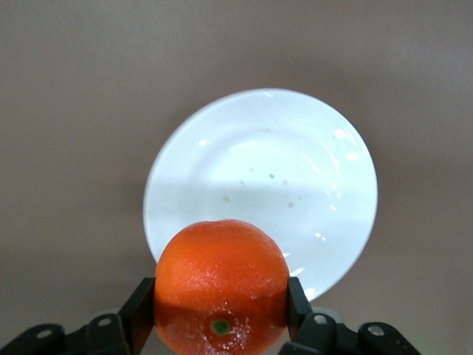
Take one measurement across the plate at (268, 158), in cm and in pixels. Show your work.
Physical span ≈ 22.0 cm
Opposite edges: (157, 157), (375, 215)
Apparent span = √((375 − 157)² + (215 − 157)²) = 226 px
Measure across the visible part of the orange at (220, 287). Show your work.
Physical span ≈ 6.3 cm
Opposite edges: (155, 287), (286, 287)
Apparent span = 286 − 155 = 131 px
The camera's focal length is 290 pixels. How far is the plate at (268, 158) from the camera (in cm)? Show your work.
Depth = focal length × physical span / apparent span = 290 × 22.0 / 226 = 28.2 cm
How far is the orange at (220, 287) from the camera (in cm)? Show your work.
Depth = focal length × physical span / apparent span = 290 × 6.3 / 131 = 13.9 cm
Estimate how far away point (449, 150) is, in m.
0.329
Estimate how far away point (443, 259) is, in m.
0.368
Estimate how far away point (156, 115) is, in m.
0.262
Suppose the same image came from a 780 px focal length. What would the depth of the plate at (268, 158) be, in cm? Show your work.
Depth = focal length × physical span / apparent span = 780 × 22.0 / 226 = 75.9 cm
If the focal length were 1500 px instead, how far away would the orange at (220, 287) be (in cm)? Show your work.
Depth = focal length × physical span / apparent span = 1500 × 6.3 / 131 = 72.1 cm
